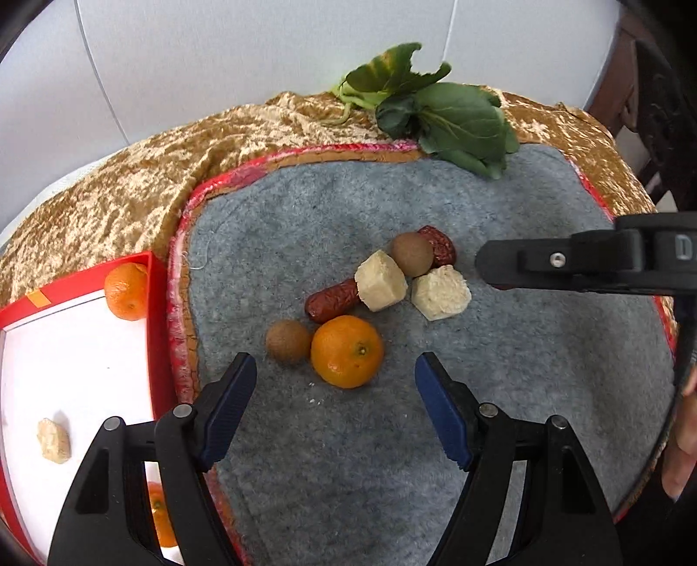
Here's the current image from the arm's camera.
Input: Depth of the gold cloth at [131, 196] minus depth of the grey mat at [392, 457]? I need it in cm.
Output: ~6.2 centimeters.
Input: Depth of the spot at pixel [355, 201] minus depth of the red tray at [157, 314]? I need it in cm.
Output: ~4.8 centimeters.
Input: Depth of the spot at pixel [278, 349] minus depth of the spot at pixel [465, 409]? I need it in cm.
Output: ~5.0 centimeters.
